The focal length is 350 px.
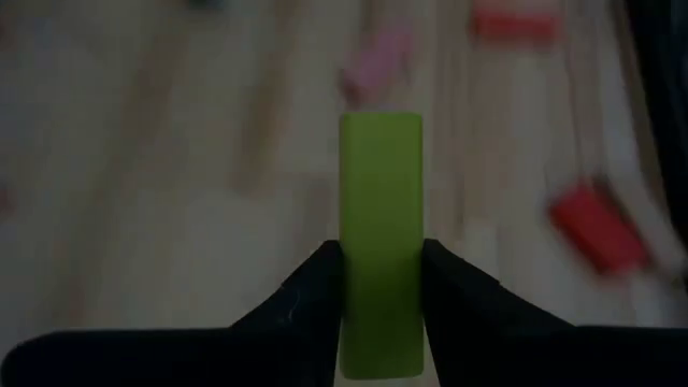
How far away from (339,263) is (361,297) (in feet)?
0.06

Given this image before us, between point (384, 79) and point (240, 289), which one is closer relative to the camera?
point (240, 289)

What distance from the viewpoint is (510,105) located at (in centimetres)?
28.4

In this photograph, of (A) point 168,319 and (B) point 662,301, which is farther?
(B) point 662,301

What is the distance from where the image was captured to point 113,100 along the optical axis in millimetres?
258

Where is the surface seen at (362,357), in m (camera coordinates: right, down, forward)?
(0.005, 0.046, 0.100)

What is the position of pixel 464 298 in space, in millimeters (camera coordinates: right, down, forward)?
(24, 21, 70)

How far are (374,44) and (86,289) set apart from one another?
0.897 ft

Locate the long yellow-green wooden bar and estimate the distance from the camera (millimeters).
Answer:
(382, 204), 105 millimeters

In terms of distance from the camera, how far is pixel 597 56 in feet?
1.02

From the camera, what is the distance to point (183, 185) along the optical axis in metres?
0.24

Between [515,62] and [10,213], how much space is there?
0.39 m

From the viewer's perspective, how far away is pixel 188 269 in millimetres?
220

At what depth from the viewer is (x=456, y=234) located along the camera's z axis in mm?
242

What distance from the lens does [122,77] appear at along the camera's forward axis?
266 mm

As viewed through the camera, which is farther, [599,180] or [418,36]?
[418,36]

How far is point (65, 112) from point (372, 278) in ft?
0.90

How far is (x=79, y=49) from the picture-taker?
0.27 meters
